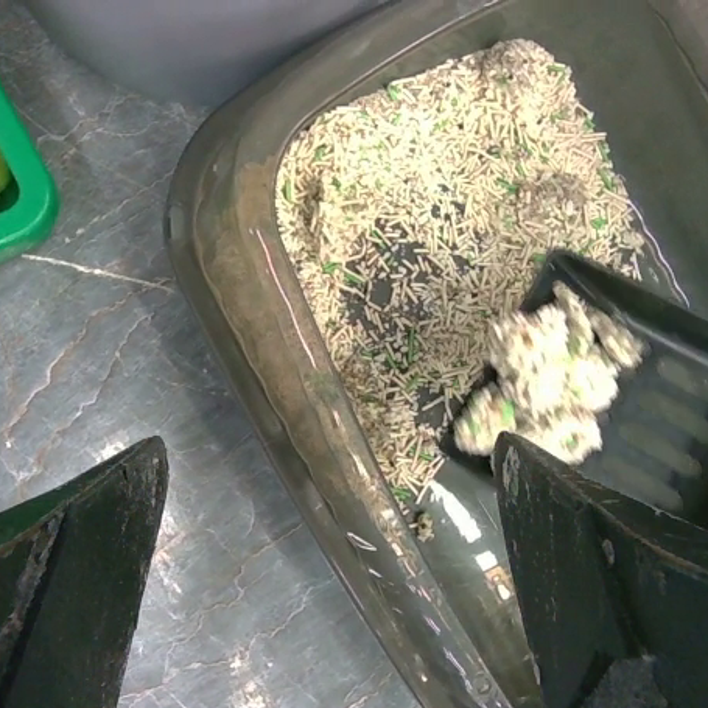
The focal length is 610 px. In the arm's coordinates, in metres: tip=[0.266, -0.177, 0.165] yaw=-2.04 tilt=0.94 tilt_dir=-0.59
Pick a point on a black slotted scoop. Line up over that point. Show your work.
Black slotted scoop: pixel (704, 427)
Spot straight below the gripper: (298, 442)
Gap right in the picture ≈ 0.163 m
Gap up in the picture ≈ 0.003 m
Picture right, in the arm's axes = (cos(yaw), sin(yaw)) = (cos(-2.04), sin(-2.04)) = (-0.452, -0.892)
Picture up, in the arm's axes = (-sin(yaw), cos(yaw)) = (0.892, -0.452)
Move = gap right × picture right + gap up × picture up = 0.163 × (-0.452, -0.892) + 0.003 × (0.892, -0.452) = (-0.071, -0.147) m
New position = tip + move = (0.266, -0.177) + (-0.071, -0.147) = (0.195, -0.324) m
Distance to move = √((-0.071)² + (-0.147)²) = 0.163 m
Lined up to begin with (within 0.02 m)? 0.163 ≥ 0.02, so no
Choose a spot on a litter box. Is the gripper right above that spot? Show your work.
Litter box: pixel (676, 77)
Spot straight below the gripper: (298, 442)
Gap right in the picture ≈ 0.173 m
Gap up in the picture ≈ 0.161 m
Picture right, in the arm's axes = (cos(yaw), sin(yaw)) = (cos(-2.04), sin(-2.04)) = (-0.452, -0.892)
Picture up, in the arm's axes = (-sin(yaw), cos(yaw)) = (0.892, -0.452)
Move = gap right × picture right + gap up × picture up = 0.173 × (-0.452, -0.892) + 0.161 × (0.892, -0.452) = (0.065, -0.227) m
New position = tip + move = (0.266, -0.177) + (0.065, -0.227) = (0.331, -0.404) m
Distance to move = √(0.065² + (-0.227)²) = 0.236 m
Lined up (within 0.02 m)? 0.236 ≥ 0.02, so no
